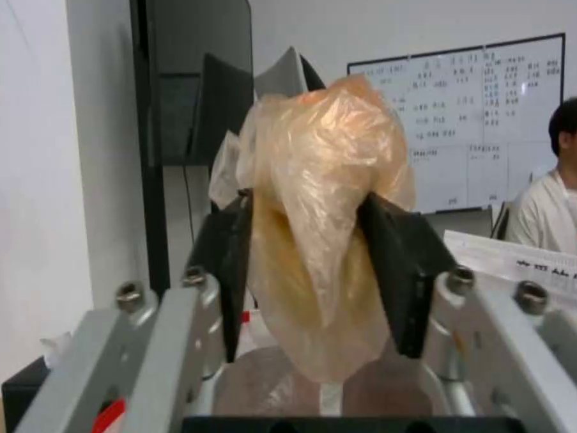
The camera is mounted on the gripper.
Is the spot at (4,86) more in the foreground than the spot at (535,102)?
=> Yes.
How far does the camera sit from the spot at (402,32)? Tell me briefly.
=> The estimated depth of the spot at (402,32) from the camera is 2.60 metres.
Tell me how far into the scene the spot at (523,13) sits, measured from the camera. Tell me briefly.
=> Looking through the camera, the spot at (523,13) is about 2.49 metres away.
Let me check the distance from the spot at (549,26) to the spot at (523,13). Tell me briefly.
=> The straight-line distance between the spot at (549,26) and the spot at (523,13) is 0.21 metres.
